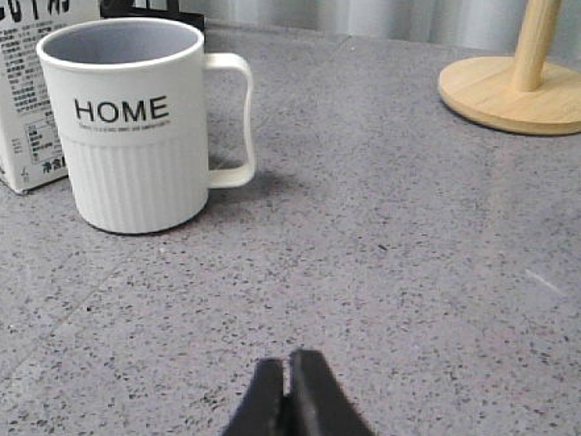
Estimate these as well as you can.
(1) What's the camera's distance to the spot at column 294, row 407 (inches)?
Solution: Roughly 3.7 inches from the viewpoint.
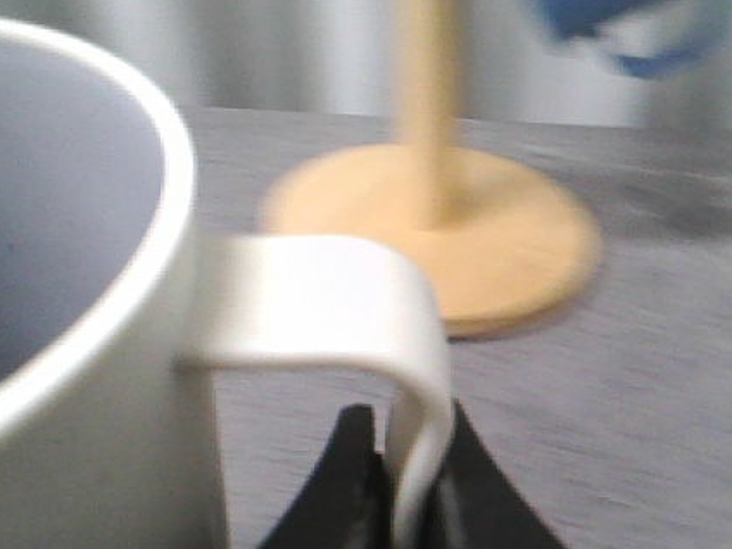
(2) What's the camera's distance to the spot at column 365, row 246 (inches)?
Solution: Roughly 3.5 inches from the viewpoint.
